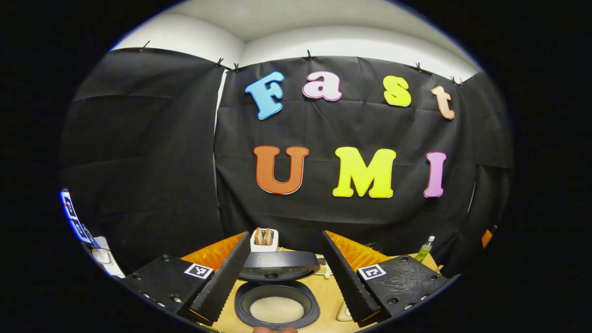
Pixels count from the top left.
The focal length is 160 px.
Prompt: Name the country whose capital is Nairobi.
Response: Kenya

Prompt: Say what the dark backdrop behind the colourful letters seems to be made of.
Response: It seems to be made of black fabric.

Prompt: From the camera, how far is the surface at <345, 142> (m)? Round it.
Response: About 0.74 metres from the camera.

Prompt: Estimate the camera's range to the white toaster near <264, 239>. Give it in m. Round it.
Response: Somewhere near 0.54 metres.

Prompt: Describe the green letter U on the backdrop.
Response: The letter U is actually orange, not green.

Prompt: depth of the surface at <265, 76>
Give it in m. Round it.
Response: Maybe 0.82 metres.

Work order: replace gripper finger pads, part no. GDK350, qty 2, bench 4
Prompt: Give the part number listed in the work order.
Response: GDK350

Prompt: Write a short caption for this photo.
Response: Colourful "Fast UMI" letters above a gripper's workspace

Prompt: how far is it the surface at <189, 175> to the white toaster near <264, 239>
Give it in m. Round it.
Response: It comes to 0.58 metres.

